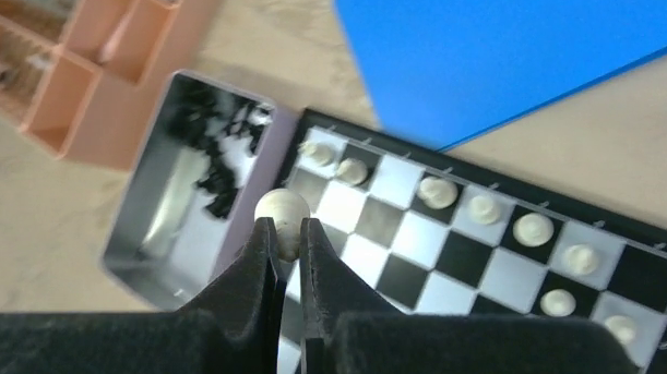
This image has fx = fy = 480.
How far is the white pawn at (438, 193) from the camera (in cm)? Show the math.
Actual span ≈ 2.5 cm
Edges: (419, 188), (455, 199)
Span in pixels = √((455 - 419)² + (199 - 188)²) = 38 px
Distance = focal length × actual span / span in pixels = 480 × 2.5 / 38 = 31.6 cm
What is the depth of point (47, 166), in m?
0.54
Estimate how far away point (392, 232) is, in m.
0.34
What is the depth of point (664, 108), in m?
0.29
